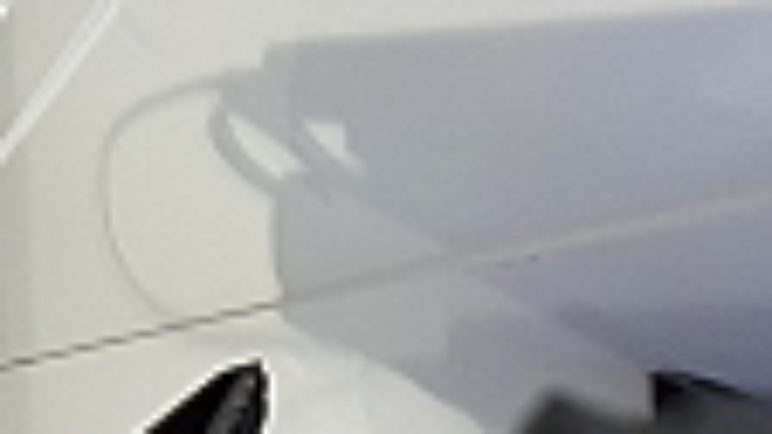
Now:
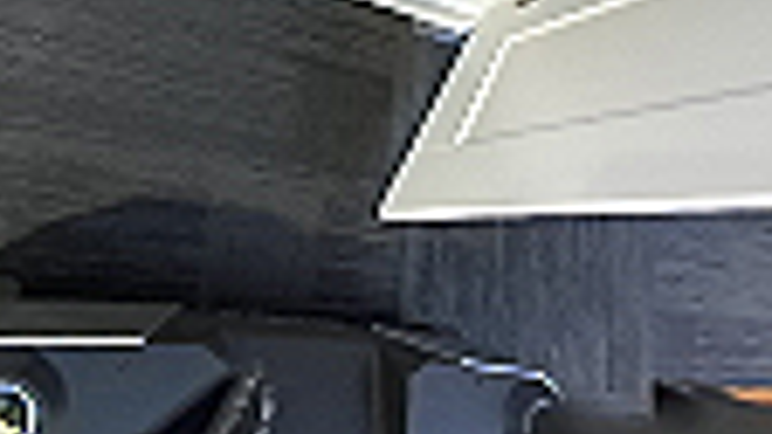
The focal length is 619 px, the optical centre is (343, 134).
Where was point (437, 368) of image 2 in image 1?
out of view
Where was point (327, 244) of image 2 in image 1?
out of view
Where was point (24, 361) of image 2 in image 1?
out of view
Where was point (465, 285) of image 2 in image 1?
out of view
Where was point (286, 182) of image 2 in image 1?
out of view
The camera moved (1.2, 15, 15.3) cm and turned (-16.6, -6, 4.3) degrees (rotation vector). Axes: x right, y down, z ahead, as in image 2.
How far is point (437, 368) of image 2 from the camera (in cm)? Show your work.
In image 1: out of view, so can't triangulate
Depth ≈ 64.1 cm
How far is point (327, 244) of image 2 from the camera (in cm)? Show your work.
In image 1: out of view, so can't triangulate
Depth ≈ 90.3 cm
